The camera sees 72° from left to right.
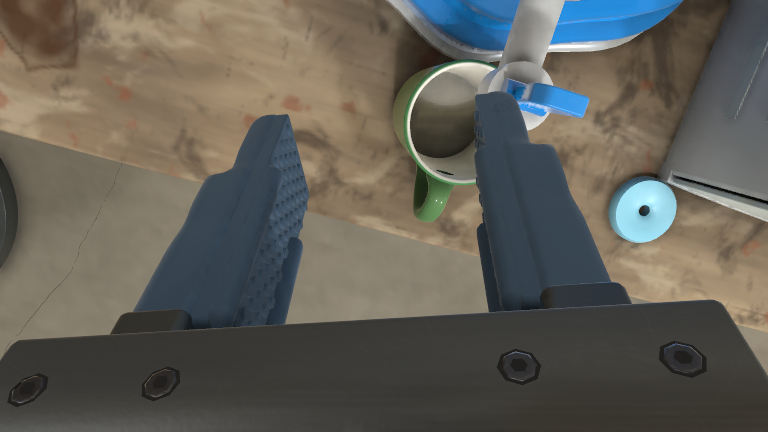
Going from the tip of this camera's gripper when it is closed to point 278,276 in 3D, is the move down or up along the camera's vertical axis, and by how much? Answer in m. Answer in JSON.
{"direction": "down", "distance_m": 0.034}

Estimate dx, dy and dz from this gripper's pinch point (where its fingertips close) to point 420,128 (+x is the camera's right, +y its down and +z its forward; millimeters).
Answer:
(29, -50, 273)

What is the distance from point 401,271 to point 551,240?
121.0 centimetres

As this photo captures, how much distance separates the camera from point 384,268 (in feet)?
4.223

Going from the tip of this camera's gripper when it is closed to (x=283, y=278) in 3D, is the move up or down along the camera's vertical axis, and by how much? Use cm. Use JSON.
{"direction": "down", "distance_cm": 3.5}

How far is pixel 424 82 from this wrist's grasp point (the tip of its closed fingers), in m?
0.189

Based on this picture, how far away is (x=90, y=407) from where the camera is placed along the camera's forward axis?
0.209 feet

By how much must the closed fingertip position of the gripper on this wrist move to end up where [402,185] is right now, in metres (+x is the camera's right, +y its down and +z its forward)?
(0.015, -0.006, 0.290)

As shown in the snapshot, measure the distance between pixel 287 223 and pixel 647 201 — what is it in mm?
404

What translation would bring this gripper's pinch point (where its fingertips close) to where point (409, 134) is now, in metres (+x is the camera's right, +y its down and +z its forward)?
(0.015, -0.032, 0.184)

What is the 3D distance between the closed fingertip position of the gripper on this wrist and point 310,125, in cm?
28.3

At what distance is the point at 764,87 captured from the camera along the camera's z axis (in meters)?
0.370

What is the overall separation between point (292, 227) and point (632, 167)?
398 mm

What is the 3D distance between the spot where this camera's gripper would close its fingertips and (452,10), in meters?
0.245

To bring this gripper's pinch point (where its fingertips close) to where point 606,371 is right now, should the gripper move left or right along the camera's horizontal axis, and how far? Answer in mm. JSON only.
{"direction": "right", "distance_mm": 24}

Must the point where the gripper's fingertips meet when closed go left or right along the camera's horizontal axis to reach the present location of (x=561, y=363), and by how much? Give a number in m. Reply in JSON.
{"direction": "right", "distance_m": 0.019}

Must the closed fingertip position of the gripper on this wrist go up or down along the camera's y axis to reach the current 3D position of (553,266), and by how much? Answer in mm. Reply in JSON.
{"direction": "down", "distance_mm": 28}

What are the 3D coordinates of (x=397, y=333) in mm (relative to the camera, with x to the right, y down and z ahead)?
(2, 15, 67)

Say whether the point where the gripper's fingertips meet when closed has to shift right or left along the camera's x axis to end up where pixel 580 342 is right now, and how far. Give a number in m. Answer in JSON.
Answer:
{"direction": "right", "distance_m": 0.022}

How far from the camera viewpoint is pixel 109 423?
2.43 inches
